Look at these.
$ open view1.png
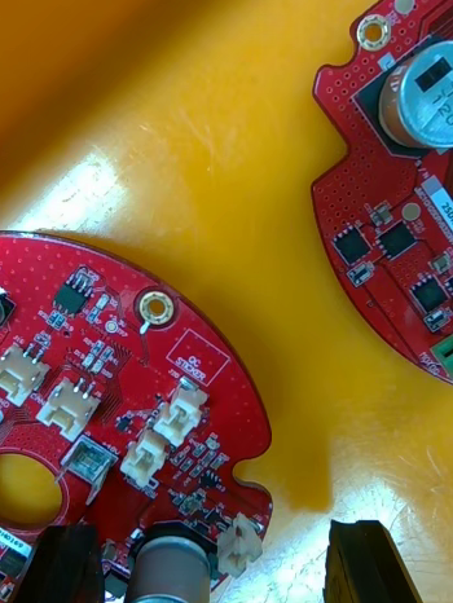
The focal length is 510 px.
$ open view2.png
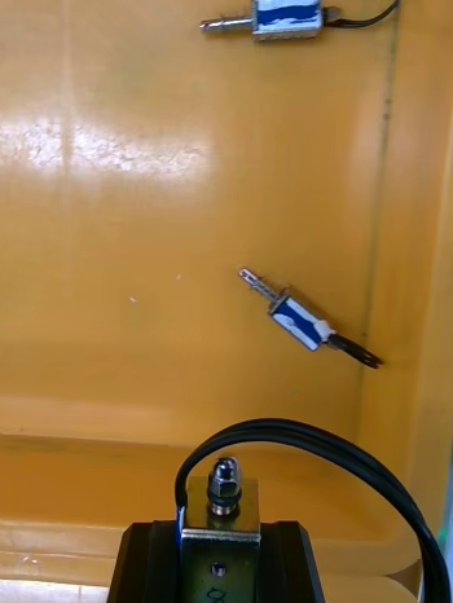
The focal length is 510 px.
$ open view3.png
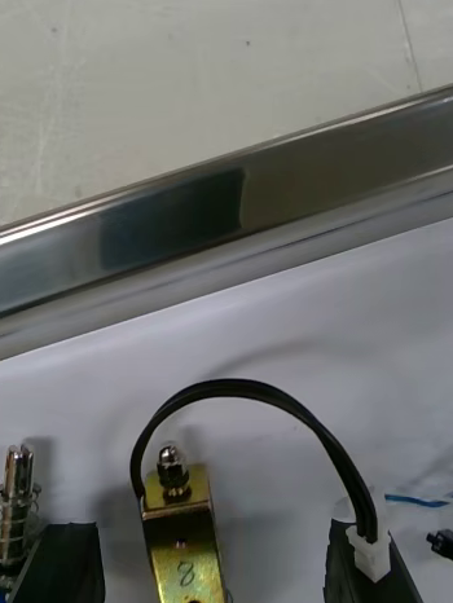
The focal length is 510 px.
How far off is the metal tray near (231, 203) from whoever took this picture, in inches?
3.0
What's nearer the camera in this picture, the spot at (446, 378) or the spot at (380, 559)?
spot at (380, 559)
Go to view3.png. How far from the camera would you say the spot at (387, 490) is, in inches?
4.7
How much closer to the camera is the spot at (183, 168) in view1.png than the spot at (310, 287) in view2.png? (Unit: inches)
6.1
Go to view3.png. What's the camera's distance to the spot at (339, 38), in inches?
4.0
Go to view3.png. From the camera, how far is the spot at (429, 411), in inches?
4.6
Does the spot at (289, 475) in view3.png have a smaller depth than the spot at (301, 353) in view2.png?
yes
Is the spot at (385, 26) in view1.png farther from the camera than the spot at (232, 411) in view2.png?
no
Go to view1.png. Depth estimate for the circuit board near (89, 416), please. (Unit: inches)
3.7
